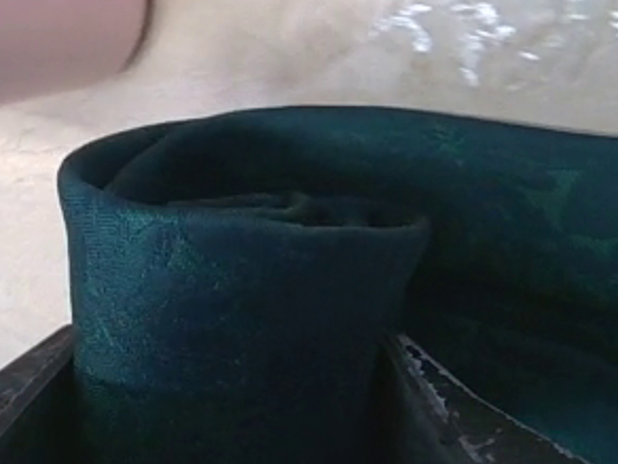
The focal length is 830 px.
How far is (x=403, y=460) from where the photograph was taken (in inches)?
4.79

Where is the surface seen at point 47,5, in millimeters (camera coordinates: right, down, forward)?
(-56, -48, 173)

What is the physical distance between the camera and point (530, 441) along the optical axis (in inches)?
3.79

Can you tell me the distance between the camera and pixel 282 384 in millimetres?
116

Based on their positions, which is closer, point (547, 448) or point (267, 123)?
point (547, 448)

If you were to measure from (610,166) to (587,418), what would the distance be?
0.046 meters

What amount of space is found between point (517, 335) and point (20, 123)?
16.2 cm

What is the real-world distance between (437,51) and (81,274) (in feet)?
0.290

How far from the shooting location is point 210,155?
0.154 m

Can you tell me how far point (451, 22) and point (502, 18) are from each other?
0.011 meters

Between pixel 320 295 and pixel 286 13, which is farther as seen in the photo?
pixel 286 13

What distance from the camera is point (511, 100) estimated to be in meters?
0.161

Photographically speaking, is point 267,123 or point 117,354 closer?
point 117,354

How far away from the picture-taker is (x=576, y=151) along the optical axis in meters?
0.150

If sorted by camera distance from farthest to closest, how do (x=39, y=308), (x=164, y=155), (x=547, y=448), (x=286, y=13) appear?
1. (x=39, y=308)
2. (x=286, y=13)
3. (x=164, y=155)
4. (x=547, y=448)

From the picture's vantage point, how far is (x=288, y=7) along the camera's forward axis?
184 millimetres

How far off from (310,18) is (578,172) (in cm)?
6.9

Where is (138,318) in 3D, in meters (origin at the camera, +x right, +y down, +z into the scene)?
(-0.023, 0.012, 0.110)

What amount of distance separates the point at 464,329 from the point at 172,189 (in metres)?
0.063

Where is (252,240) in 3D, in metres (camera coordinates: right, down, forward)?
(-0.007, 0.001, 0.108)

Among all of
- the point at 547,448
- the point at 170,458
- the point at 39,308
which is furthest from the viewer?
the point at 39,308

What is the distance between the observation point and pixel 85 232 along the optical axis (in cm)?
11.3

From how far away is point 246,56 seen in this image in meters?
0.193
